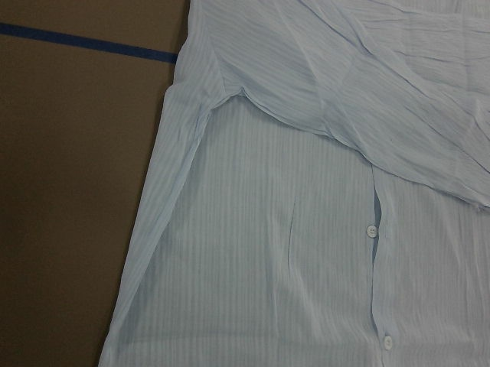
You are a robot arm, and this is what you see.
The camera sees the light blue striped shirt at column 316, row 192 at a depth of 35.8 cm.
